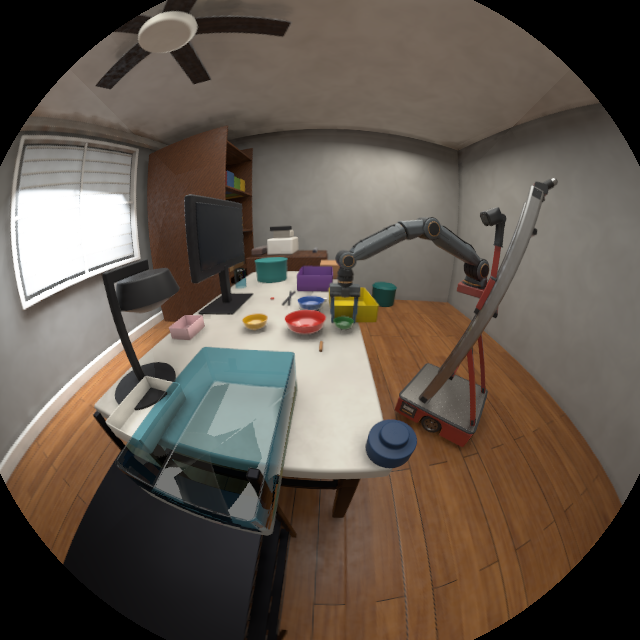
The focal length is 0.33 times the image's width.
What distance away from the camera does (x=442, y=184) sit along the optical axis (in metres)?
2.753

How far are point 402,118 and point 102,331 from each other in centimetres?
486.8

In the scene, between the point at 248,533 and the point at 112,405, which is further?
the point at 112,405

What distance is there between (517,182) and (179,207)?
14.149 ft

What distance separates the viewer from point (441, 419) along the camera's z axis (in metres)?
1.074

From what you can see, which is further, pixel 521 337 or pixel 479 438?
pixel 521 337

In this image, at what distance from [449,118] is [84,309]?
200.62 inches

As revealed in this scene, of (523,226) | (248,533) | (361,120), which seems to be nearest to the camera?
(248,533)

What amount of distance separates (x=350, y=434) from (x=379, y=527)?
79.0 centimetres

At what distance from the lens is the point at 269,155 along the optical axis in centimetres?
272.0

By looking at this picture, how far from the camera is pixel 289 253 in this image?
260.7cm

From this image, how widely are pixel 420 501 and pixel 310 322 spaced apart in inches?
44.76

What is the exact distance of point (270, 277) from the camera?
169.1 cm

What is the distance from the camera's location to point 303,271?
1764 millimetres

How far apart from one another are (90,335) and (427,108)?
16.176 ft

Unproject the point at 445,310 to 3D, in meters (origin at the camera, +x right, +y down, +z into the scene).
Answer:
(2.157, -0.163, 3.243)

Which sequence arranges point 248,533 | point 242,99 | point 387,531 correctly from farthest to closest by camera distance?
point 242,99 → point 387,531 → point 248,533

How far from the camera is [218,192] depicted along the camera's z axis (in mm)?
2032

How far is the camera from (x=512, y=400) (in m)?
1.278

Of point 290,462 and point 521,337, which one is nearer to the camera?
point 290,462

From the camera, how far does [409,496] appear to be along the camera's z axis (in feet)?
2.611

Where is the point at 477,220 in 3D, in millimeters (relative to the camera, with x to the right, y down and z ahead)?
(2466, -1558, 2456)

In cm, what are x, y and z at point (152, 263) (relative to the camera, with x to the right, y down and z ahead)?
(-246.7, -83.2, 239.9)
